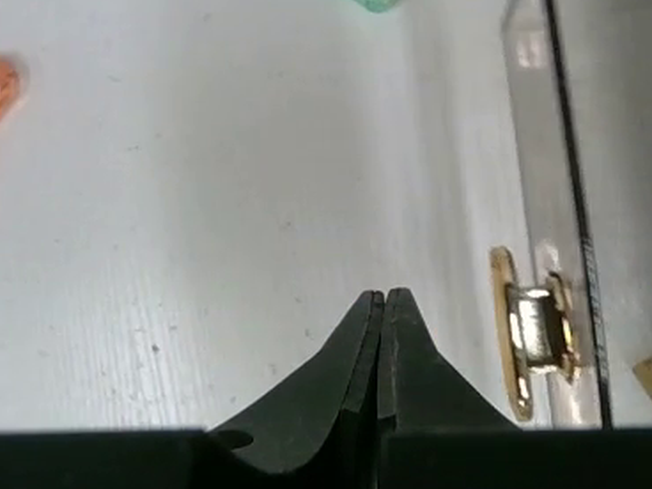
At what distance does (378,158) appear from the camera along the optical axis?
0.280 m

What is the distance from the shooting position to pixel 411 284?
0.280 m

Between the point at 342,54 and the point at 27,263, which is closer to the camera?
the point at 342,54

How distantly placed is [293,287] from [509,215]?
9.1 cm

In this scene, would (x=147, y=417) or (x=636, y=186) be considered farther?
(x=147, y=417)

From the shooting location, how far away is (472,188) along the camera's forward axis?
27.5cm

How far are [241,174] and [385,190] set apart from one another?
58mm

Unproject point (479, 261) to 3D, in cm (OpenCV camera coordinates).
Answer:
(6.1, 0.7, 27.6)

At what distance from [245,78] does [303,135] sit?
3.3 cm

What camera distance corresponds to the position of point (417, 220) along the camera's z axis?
0.278 m

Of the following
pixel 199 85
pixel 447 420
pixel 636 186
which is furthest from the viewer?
pixel 199 85

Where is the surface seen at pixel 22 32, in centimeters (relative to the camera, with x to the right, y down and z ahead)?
(-12.3, -8.7, 29.8)

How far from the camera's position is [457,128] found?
0.275 m

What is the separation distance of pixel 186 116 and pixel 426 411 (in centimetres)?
22.9

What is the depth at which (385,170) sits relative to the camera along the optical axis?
0.917 ft

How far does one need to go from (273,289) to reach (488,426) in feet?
0.705

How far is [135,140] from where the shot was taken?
0.961ft

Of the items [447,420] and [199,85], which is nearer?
[447,420]

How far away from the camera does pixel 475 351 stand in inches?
10.91

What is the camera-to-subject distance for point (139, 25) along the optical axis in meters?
0.291

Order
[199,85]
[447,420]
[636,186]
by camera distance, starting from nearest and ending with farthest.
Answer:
[447,420], [636,186], [199,85]

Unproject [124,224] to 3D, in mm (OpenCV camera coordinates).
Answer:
(-80, -9, 295)
